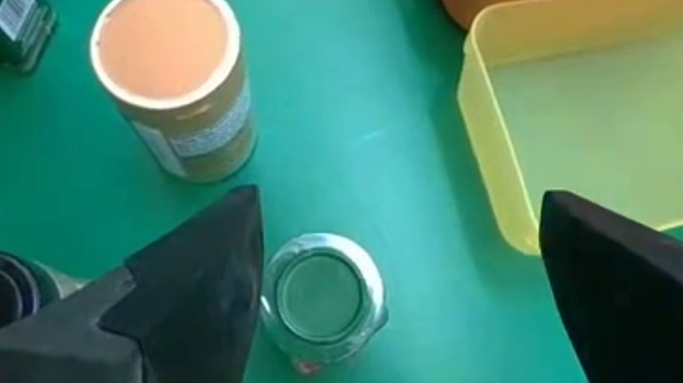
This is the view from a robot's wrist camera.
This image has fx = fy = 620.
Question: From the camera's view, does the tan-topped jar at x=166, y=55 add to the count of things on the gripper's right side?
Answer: no

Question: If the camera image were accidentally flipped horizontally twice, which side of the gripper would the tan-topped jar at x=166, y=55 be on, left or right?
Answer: left

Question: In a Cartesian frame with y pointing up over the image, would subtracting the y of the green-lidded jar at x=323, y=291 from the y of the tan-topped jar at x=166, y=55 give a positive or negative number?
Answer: positive

